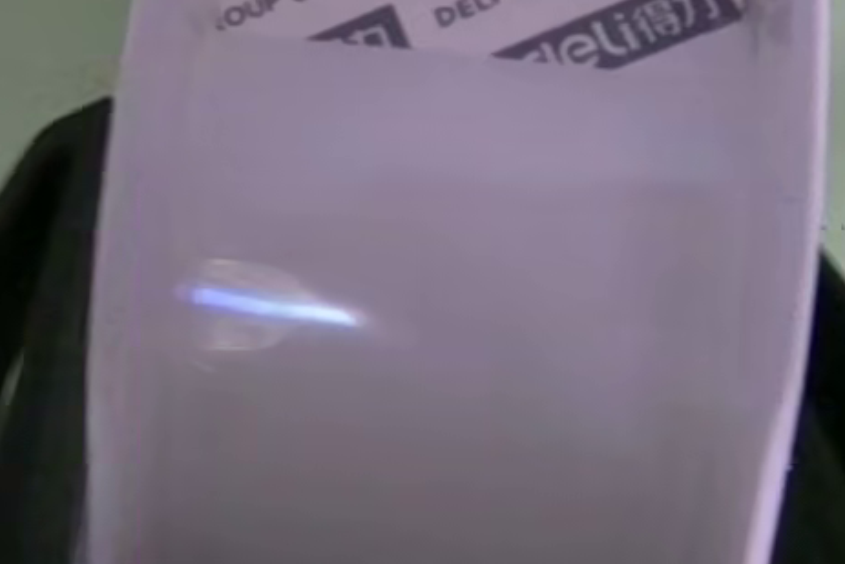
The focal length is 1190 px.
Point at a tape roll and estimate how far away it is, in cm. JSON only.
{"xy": [464, 179], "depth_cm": 7.4}
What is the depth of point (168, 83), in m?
0.076
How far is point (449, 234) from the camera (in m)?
0.074
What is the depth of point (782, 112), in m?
0.074
